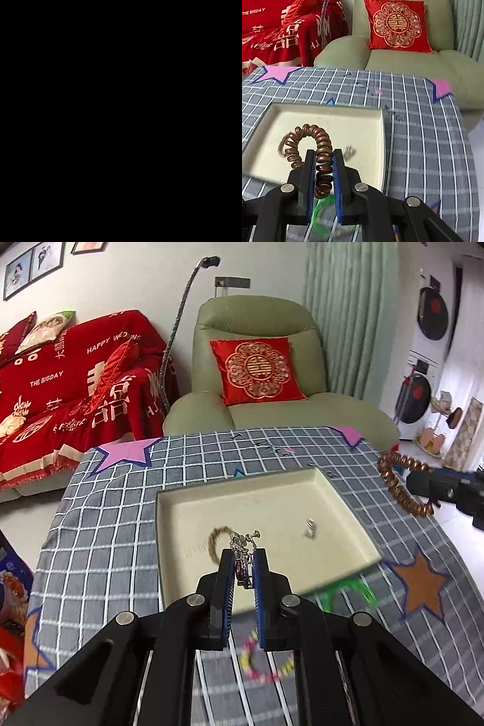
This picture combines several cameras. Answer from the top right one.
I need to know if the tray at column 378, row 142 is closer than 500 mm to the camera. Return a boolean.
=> true
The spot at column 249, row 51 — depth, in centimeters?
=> 93
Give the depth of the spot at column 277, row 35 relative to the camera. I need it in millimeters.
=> 1044
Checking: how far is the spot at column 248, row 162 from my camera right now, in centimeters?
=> 30
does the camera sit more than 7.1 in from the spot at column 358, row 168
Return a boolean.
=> true
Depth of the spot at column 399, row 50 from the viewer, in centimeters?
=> 94
